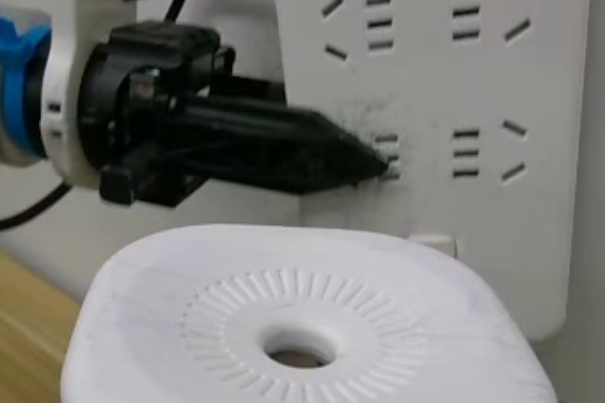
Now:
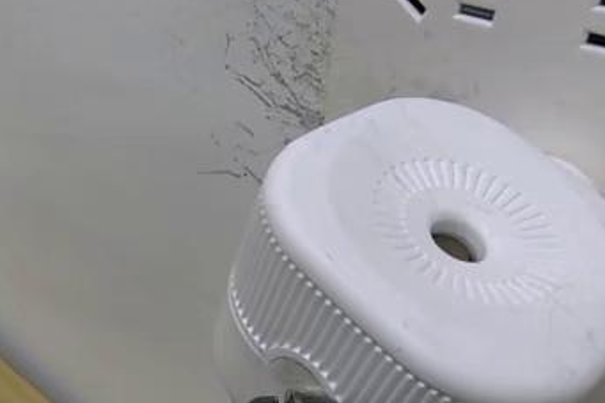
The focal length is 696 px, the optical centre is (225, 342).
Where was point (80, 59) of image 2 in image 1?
hidden
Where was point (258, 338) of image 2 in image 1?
moved
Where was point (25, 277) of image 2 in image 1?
hidden
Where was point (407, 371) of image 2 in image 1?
moved
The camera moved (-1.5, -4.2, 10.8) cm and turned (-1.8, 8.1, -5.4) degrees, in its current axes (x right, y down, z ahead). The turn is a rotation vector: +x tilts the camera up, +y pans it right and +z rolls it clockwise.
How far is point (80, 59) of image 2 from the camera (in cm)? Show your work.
In image 1: hidden, so can't triangulate
Estimated depth ≈ 25.9 cm
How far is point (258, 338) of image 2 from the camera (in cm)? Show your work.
In image 1: it moved, so can't triangulate
Estimated depth ≈ 11.3 cm
